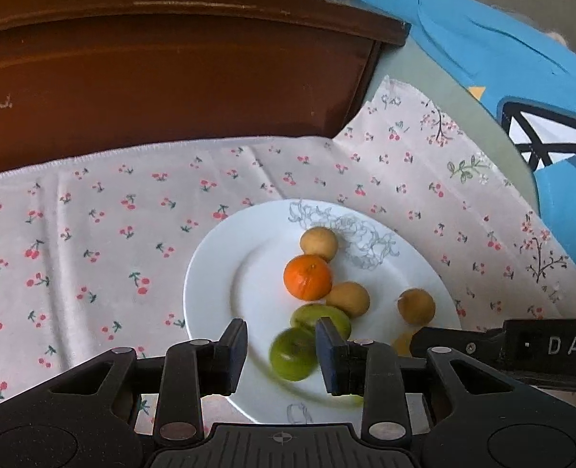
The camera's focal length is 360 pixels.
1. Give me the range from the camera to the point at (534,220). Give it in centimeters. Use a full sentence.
In camera coordinates, the point at (534,220) has a depth of 25.1 centimeters.
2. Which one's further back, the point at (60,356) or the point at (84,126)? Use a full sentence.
Of the point at (60,356) and the point at (84,126), the one with the larger depth is the point at (84,126).
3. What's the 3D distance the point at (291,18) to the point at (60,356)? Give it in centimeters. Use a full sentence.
Going straight from the point at (291,18) to the point at (60,356) covers 31.0 centimeters.
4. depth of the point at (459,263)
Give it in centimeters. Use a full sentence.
The z-distance from the camera to the point at (459,263) is 31.5 centimeters.
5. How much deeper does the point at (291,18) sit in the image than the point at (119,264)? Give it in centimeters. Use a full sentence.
The distance from the camera to the point at (291,18) minus the distance to the point at (119,264) comes out to 4.7 centimeters.
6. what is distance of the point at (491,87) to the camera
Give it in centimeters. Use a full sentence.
Along the camera's viewing axis, the point at (491,87) is 26.7 centimeters out.
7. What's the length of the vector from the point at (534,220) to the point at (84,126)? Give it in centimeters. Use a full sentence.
The actual distance between the point at (534,220) and the point at (84,126) is close to 39.9 centimeters.
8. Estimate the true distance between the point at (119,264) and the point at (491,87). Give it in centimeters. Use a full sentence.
Between the point at (119,264) and the point at (491,87), the distance is 34.0 centimeters.
